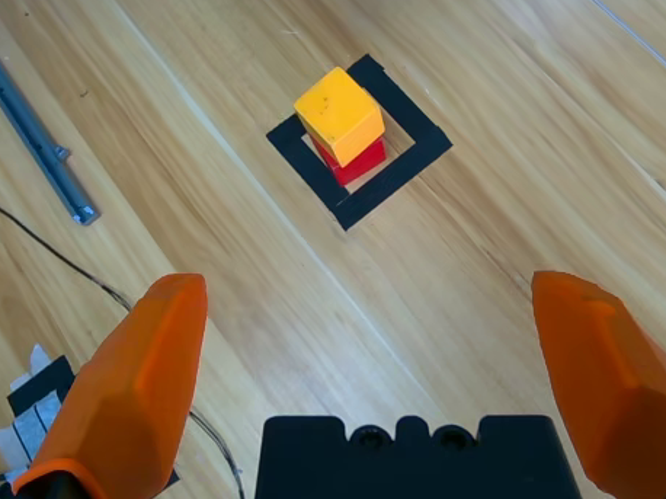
[INFO] width across the yellow cube seen at (339, 114) (centimetres): 5.1
